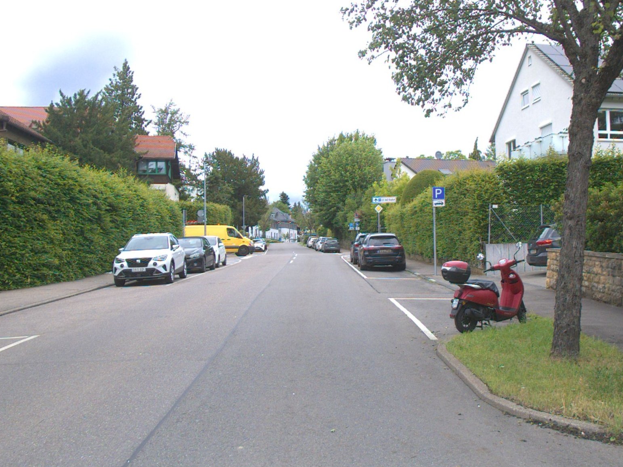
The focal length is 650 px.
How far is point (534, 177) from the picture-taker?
22409 mm

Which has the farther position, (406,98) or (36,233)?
(36,233)

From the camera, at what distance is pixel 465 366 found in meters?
7.36

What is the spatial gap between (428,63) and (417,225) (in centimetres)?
2442

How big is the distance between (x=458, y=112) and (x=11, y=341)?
762cm

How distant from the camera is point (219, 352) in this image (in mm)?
8382

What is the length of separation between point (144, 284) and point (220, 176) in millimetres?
56433

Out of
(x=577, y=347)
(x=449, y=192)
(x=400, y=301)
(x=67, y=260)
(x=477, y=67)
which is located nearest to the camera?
(x=577, y=347)

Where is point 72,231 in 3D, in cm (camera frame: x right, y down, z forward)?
(-803, -6, 2210)

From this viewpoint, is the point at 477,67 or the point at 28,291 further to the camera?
the point at 28,291

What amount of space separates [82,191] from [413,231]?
59.1 feet

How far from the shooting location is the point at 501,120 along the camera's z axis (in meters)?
45.4

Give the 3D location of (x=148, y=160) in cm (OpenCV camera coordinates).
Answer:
(-1663, -713, 6686)

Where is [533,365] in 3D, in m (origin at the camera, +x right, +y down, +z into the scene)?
(2.41, 1.37, 7.02)

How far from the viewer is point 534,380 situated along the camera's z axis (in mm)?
6359

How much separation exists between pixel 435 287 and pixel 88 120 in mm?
44106

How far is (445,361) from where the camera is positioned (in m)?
8.08

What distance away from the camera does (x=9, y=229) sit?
18.8 meters

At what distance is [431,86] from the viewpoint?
9.53 meters

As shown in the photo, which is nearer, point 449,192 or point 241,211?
point 449,192

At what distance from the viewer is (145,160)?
67.5 metres

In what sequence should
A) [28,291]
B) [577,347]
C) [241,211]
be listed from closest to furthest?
[577,347] → [28,291] → [241,211]

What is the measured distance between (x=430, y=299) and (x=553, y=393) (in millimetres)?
9086
